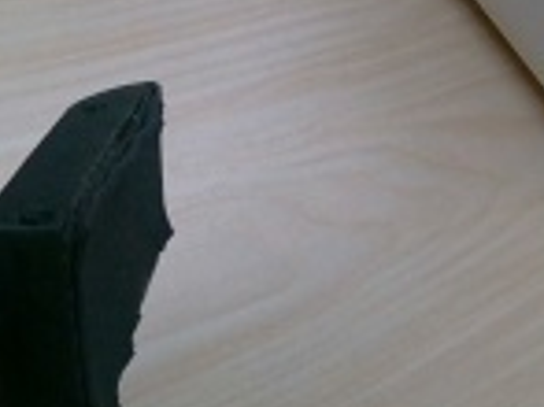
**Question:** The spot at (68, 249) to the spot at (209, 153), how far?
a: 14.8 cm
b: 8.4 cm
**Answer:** a

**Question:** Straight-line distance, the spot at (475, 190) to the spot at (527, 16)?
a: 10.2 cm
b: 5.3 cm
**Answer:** b

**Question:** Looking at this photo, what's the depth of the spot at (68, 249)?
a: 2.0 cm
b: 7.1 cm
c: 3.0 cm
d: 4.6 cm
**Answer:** b

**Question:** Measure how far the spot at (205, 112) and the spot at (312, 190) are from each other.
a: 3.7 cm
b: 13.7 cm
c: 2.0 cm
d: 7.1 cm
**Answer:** a

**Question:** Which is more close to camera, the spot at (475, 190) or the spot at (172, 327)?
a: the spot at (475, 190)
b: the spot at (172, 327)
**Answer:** b

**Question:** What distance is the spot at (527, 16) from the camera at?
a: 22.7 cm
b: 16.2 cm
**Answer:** a

